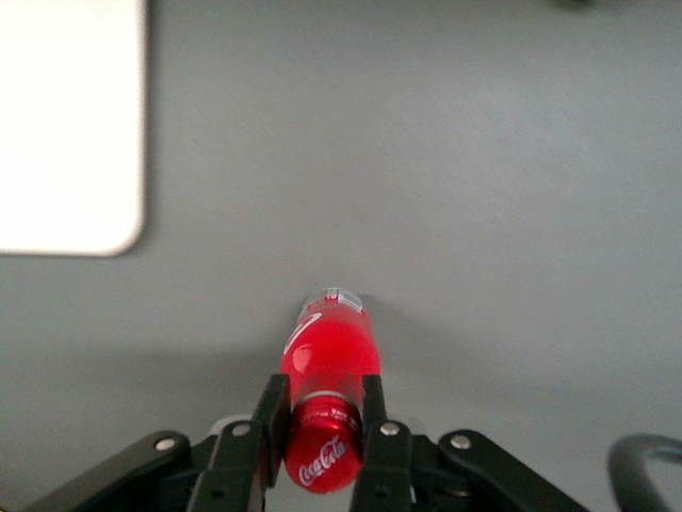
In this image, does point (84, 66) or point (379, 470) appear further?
point (84, 66)

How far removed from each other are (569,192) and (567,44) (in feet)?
0.395

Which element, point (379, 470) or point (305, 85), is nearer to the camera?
point (379, 470)

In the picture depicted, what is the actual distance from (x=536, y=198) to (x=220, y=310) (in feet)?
0.919

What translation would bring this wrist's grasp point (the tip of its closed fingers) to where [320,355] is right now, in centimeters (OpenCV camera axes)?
(-0.2, -1.0, 2.5)

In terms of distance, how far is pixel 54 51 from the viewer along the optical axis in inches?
13.77

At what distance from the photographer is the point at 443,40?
0.336m

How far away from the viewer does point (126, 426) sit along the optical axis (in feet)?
1.169

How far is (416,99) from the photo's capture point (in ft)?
1.108

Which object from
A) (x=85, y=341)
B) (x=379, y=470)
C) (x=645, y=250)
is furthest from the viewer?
(x=85, y=341)

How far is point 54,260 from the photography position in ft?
1.167

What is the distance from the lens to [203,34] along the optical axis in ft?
1.131

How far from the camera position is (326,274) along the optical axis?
34.5 cm

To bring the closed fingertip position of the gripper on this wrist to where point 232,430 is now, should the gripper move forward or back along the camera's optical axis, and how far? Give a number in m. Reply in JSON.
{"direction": "back", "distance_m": 0.045}

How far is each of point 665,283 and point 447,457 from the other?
333 mm

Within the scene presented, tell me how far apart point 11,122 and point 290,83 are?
0.246m

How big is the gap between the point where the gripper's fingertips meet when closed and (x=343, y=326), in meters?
0.052

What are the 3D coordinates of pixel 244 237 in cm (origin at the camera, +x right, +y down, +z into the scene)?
(-8.6, -1.6, 34.8)

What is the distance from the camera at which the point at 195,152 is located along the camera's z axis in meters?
0.348

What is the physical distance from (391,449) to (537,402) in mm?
291

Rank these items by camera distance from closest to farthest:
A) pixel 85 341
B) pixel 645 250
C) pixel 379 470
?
pixel 379 470, pixel 645 250, pixel 85 341

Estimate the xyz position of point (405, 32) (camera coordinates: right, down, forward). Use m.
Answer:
(0.049, -0.185, 0.337)

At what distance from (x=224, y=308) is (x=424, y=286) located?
0.559 feet

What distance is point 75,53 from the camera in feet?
1.145

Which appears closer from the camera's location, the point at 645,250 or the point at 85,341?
the point at 645,250

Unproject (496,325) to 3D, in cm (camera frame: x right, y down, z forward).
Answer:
(12.4, 5.8, 33.9)

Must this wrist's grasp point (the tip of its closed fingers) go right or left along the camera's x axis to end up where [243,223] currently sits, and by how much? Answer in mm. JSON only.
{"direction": "left", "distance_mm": 77}
